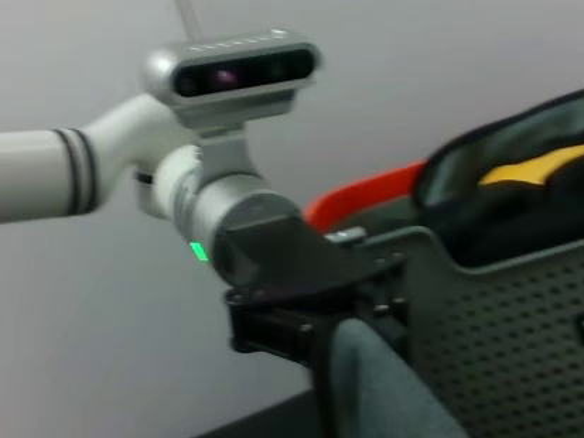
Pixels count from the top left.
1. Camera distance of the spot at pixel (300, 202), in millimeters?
812 mm
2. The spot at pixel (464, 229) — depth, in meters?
0.512 m
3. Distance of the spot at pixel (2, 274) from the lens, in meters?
0.807 m
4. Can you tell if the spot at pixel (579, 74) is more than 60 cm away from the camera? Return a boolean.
true
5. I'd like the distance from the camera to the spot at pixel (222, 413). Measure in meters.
0.824 m
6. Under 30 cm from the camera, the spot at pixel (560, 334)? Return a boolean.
false
